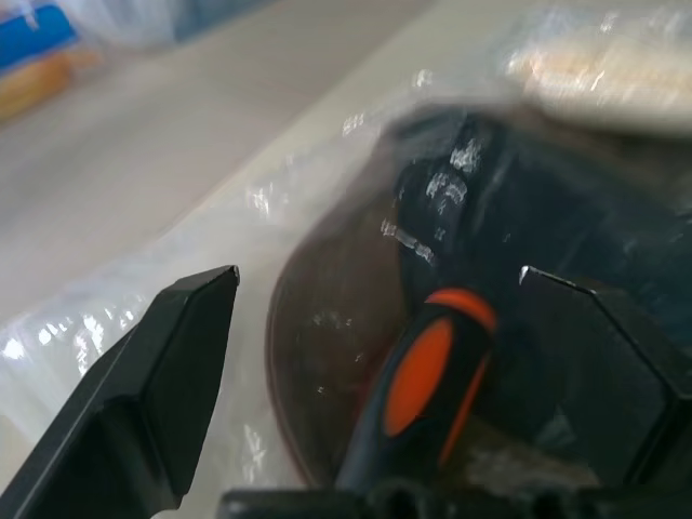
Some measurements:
Prompt: How far into the scene is pixel <170, 377>, counting from the camera (cm)? Answer in a sentence.
Response: The camera depth at pixel <170, 377> is 6.5 cm.

Prompt: What is the distance between the camera and pixel <430, 122> (cm)? Answer in a sentence.
Response: Pixel <430, 122> lies at roughly 16.4 cm from the camera.

Prompt: Between pixel <222, 341> and pixel <94, 383>, which is nearer the lens? Answer in a sentence.
Response: Between pixel <94, 383> and pixel <222, 341>, the one more in the foreground is pixel <94, 383>.

